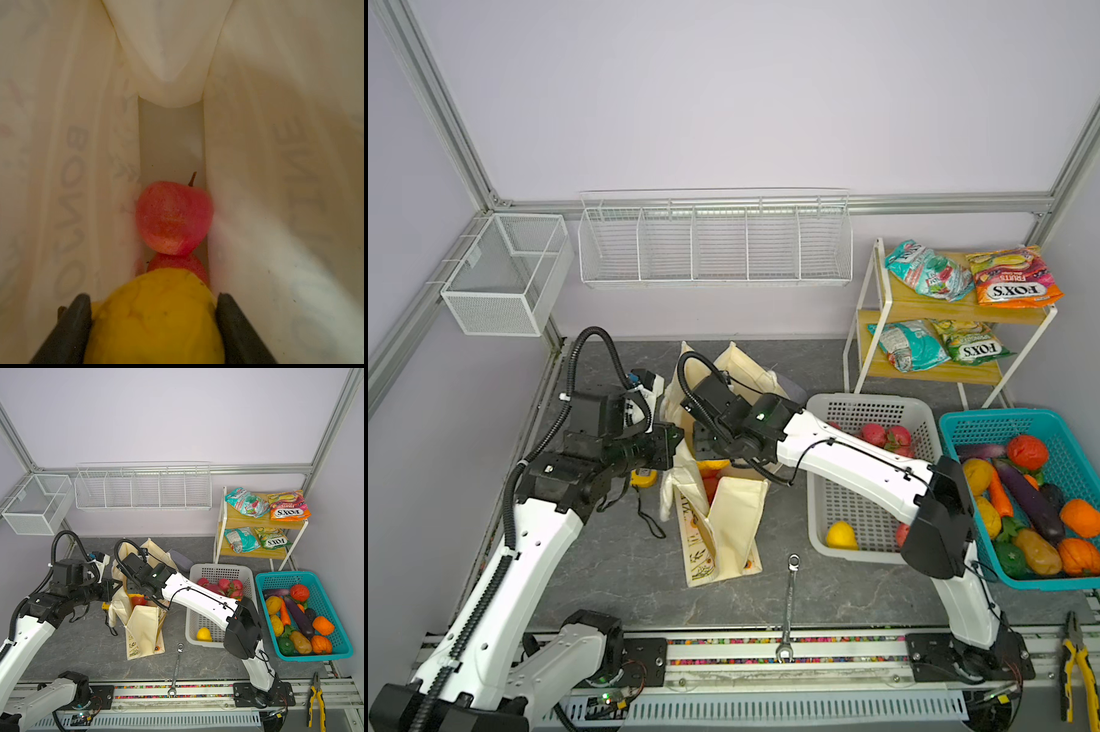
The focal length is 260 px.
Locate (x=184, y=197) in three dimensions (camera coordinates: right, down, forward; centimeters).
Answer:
(0.1, 1.1, 19.7)

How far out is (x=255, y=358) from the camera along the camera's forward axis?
0.067 m

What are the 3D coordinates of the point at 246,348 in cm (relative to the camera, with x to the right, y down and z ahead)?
(1.6, 3.9, 7.0)

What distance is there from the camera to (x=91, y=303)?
90 millimetres

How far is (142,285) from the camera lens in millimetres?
90

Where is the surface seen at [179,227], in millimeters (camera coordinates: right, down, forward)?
(-3, 31, 191)

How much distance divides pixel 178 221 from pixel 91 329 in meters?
0.118

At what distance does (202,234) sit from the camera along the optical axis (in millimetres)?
200

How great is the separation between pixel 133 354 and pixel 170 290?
0.022 metres

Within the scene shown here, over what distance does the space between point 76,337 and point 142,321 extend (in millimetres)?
19

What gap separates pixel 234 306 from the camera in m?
0.089

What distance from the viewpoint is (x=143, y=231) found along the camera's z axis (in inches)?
7.69

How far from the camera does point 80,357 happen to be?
0.064 meters

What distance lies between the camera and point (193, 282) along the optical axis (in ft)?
0.315

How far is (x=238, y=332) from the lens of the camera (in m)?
0.076
